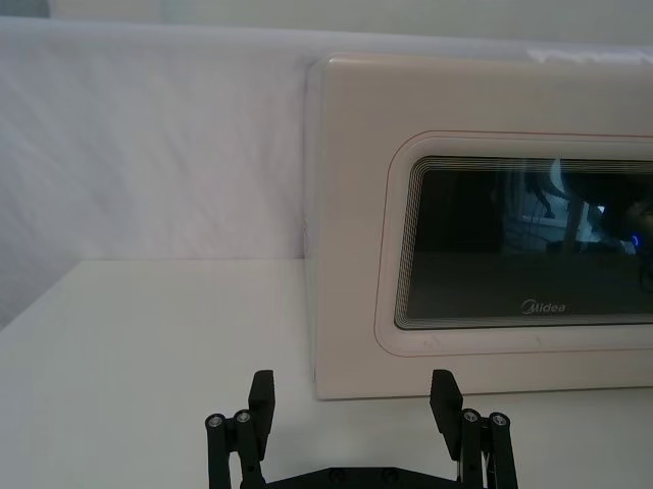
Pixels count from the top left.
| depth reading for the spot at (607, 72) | 226 mm. |
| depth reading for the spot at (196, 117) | 490 mm. |
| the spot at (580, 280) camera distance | 291 mm. |
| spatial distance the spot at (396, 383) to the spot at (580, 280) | 154 mm. |
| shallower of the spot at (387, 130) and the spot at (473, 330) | The spot at (387, 130). |
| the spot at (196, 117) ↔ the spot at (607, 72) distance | 418 mm. |
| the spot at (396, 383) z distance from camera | 303 mm. |
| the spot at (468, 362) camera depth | 302 mm. |
